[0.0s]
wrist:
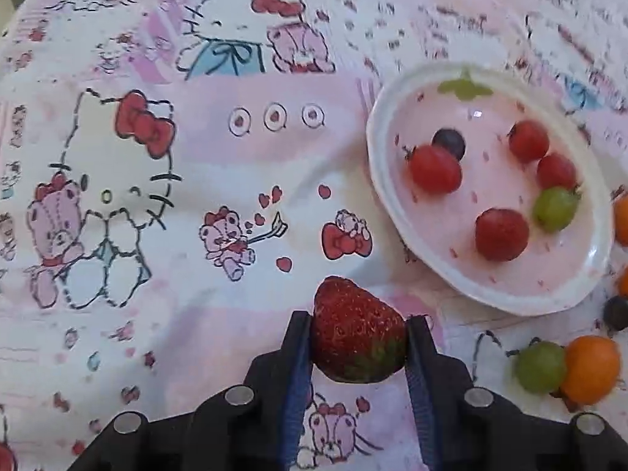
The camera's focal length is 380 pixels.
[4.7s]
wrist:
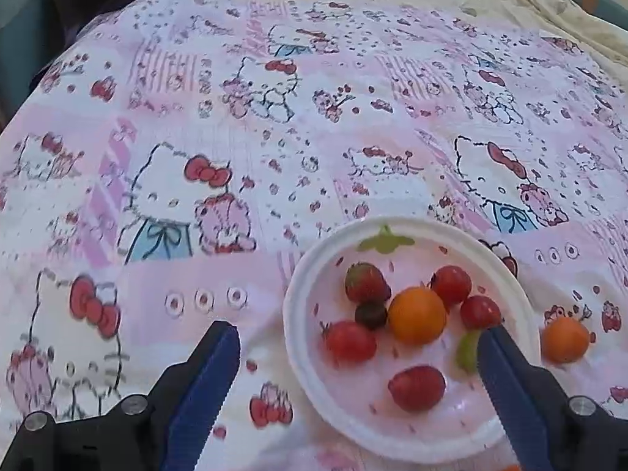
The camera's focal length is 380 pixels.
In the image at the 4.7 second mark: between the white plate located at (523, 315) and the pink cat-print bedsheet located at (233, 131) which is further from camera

the pink cat-print bedsheet

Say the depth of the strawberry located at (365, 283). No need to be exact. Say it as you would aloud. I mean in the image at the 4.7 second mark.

twenty-seven centimetres

